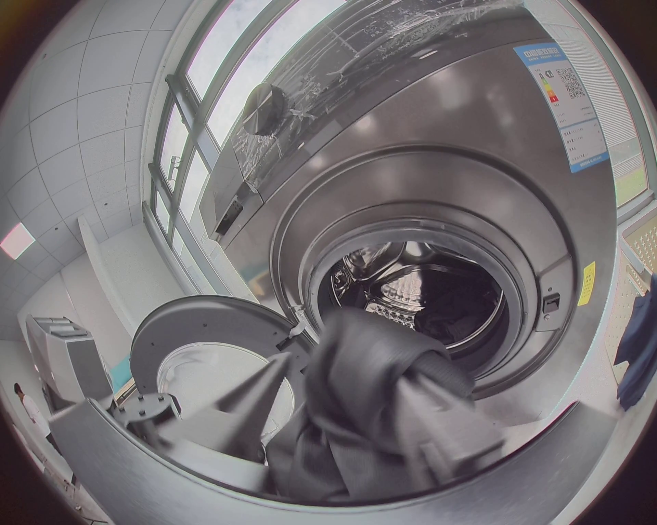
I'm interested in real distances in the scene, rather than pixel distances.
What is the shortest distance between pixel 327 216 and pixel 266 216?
3.56 inches

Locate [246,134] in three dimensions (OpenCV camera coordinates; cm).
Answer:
(-10.4, -16.0, 18.2)

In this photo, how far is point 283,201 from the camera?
20.8 centimetres

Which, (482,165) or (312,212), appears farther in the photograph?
(312,212)

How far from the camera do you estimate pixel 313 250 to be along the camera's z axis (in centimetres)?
24.0

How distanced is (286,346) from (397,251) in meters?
0.37

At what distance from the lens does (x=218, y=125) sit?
1.08m

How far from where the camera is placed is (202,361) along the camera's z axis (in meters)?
0.26

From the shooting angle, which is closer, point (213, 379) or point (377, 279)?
point (213, 379)

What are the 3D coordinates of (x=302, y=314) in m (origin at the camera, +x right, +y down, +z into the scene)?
(-0.051, 0.101, 0.331)

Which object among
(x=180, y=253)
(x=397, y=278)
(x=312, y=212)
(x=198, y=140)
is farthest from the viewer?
(x=180, y=253)

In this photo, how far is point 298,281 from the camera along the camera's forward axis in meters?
0.29

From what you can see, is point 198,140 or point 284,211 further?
point 198,140

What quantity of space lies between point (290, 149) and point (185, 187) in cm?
237.8

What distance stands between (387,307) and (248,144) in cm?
58.7

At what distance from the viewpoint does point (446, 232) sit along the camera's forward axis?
14.3 centimetres

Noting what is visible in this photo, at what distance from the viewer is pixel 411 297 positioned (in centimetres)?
53.5

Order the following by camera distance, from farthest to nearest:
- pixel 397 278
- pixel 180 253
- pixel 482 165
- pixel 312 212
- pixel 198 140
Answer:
pixel 180 253 > pixel 198 140 > pixel 397 278 > pixel 312 212 > pixel 482 165

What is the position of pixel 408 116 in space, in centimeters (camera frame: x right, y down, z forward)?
(6.2, -11.3, 10.7)

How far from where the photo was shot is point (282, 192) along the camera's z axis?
0.20m

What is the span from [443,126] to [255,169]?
20.1 centimetres

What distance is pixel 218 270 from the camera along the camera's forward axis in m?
2.20

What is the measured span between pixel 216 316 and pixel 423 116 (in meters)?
0.38
